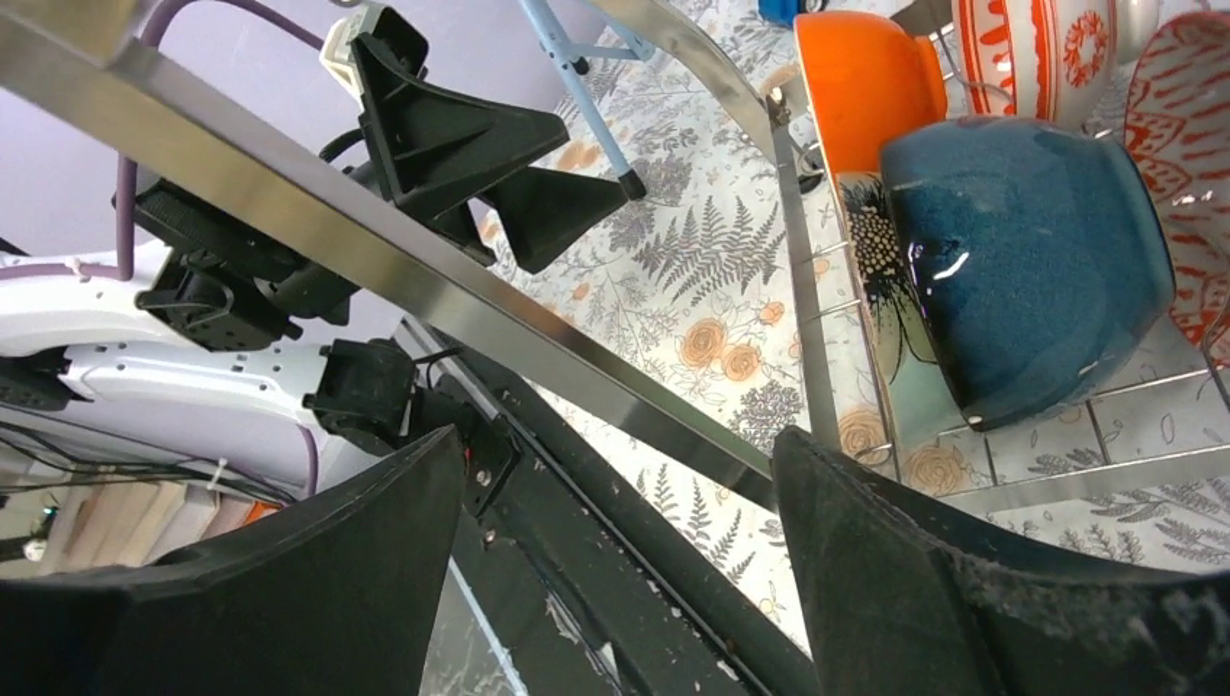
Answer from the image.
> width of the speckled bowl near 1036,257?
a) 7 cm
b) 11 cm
a)
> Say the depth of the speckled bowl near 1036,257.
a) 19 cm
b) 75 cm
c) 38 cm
a)
